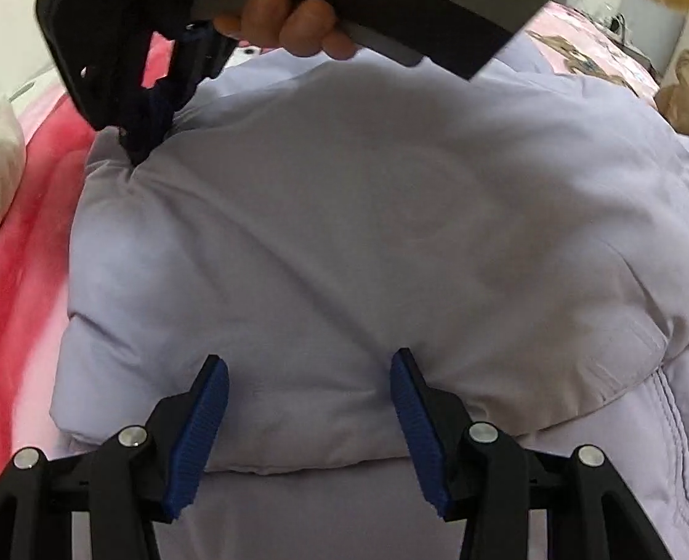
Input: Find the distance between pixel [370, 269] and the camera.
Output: 0.126m.
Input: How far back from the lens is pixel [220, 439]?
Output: 0.107m.
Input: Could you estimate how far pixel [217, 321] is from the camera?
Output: 0.122m.
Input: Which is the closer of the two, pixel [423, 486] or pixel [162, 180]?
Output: Pixel [423, 486].
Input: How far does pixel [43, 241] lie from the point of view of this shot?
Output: 0.156m.
